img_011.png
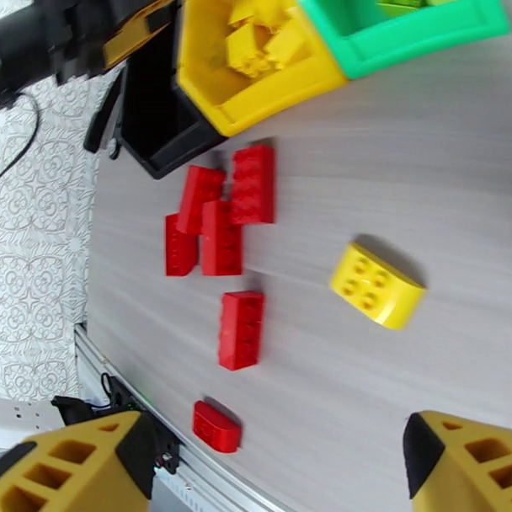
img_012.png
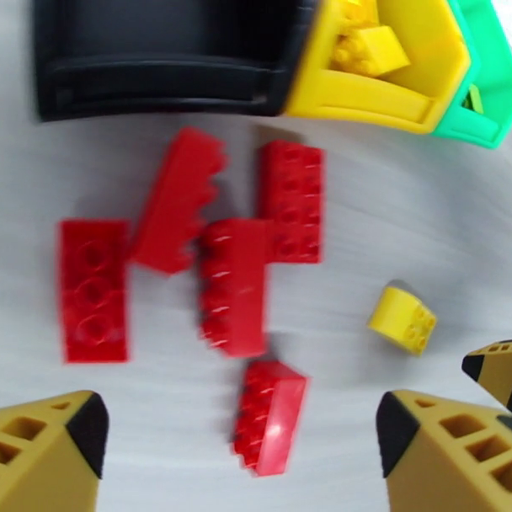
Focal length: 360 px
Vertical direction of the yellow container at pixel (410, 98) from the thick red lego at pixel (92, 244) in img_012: up
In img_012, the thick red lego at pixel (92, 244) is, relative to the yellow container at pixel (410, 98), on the left.
